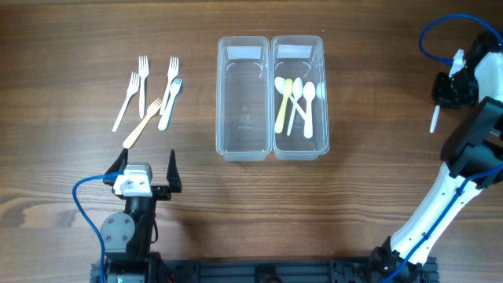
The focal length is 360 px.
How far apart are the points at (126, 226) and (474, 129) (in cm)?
58.2
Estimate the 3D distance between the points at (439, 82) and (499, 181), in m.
0.37
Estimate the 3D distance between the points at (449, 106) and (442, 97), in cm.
5.0
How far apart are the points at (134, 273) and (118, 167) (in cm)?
20.8
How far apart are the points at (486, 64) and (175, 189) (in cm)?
65.1
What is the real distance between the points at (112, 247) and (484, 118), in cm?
62.3
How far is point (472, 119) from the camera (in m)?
0.58
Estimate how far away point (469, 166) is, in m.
0.59
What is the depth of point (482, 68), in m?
0.69
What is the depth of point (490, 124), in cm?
56.0
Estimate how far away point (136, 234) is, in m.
0.60
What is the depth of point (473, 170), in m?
0.59
